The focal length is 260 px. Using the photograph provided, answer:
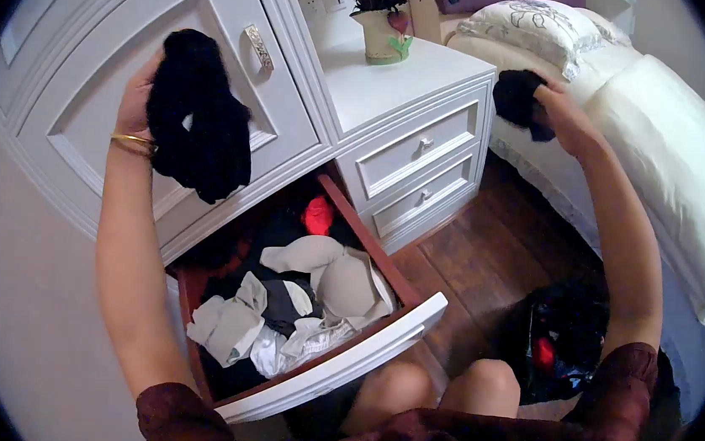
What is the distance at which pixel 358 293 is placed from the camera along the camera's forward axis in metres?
0.418

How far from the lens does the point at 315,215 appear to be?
532mm

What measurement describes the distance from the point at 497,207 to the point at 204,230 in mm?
1005

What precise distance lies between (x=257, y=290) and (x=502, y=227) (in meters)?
0.862

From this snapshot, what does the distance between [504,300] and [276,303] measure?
0.682m

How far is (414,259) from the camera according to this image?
0.863 metres

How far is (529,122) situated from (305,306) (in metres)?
0.459

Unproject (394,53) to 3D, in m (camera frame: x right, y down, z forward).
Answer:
(0.109, -0.435, 0.567)

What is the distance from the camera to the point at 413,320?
30.2 centimetres

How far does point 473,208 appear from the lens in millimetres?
963

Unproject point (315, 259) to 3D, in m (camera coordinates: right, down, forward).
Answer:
(-0.066, 0.069, 0.455)

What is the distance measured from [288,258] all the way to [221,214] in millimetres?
152

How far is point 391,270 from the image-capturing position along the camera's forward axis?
1.339 ft

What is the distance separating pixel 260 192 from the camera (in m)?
0.457

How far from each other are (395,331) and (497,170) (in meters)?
1.065

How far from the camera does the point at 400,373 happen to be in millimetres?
377

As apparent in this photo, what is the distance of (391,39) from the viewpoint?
0.538 m

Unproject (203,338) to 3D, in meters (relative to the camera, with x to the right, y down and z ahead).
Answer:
(-0.262, 0.207, 0.367)
